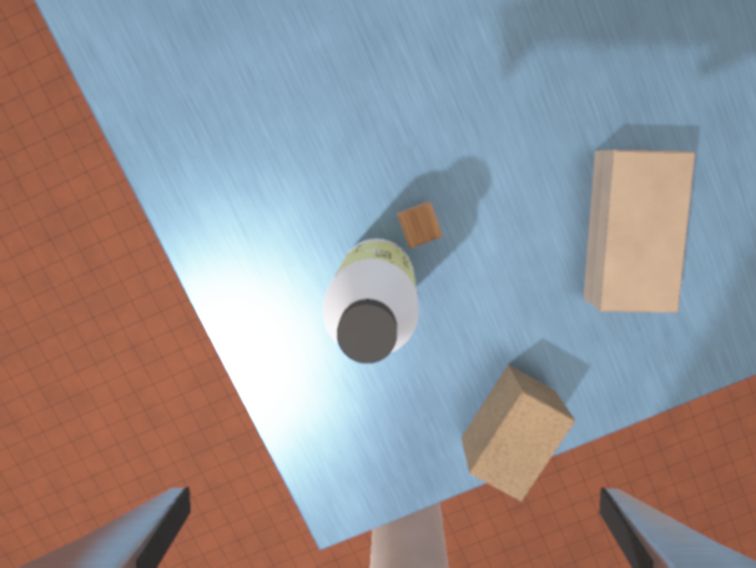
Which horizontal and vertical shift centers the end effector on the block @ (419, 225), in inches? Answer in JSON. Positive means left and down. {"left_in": -1, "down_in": -2}
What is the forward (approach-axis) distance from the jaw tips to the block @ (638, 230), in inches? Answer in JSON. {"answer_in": 10}
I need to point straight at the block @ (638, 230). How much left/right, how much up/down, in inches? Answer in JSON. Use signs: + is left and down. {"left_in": -6, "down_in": -2}
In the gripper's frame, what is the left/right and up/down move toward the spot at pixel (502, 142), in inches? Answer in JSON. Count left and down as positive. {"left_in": -3, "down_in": -4}
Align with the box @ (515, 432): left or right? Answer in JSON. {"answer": "right"}
